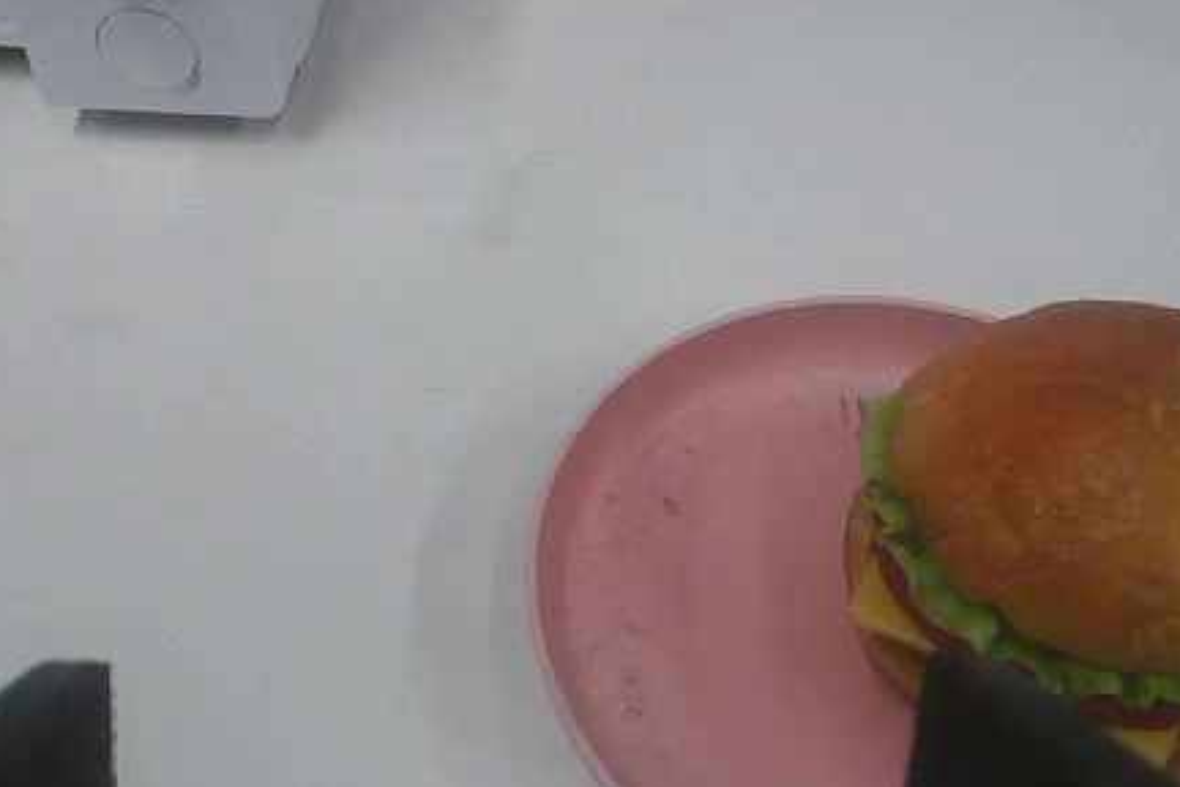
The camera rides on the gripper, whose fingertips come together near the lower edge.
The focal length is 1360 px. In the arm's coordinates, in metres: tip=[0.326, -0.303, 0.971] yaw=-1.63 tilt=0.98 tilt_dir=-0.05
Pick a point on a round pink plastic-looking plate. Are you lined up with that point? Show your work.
Round pink plastic-looking plate: at (730, 621)
Spot straight below the gripper: below the image
Error right in the image: about 0.067 m
Error up in the image: about 0.129 m
Image right, in the arm's axes = (cos(yaw), sin(yaw)) = (cos(-1.63), sin(-1.63)) = (-0.059, -0.998)
Image up, in the arm's axes = (-sin(yaw), cos(yaw)) = (0.998, -0.059)
Move = error right * image right + error up * image up = 0.067 * (-0.059, -0.998) + 0.129 * (0.998, -0.059) = (0.125, -0.074) m
Goal = tip + move = (0.326, -0.303) + (0.125, -0.074) = (0.451, -0.377) m
Length of the move = sqrt(0.125^2 + (-0.074)^2) = 0.145 m
Lined up (within 0.02 m)? 0.145 >= 0.02, so no
